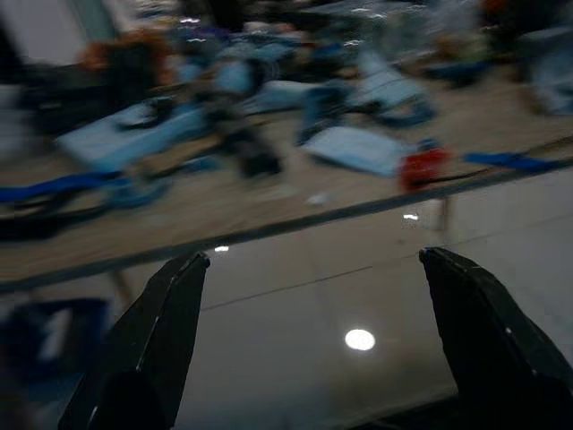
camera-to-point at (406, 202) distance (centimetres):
30.8
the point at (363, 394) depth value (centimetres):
87.1
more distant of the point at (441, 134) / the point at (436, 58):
point at (436, 58)
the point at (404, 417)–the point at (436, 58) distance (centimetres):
74.9
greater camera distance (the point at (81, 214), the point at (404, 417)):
point at (404, 417)
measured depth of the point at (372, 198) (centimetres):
31.2
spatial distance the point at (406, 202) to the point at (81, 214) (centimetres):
30.8
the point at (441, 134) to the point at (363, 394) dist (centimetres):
71.5
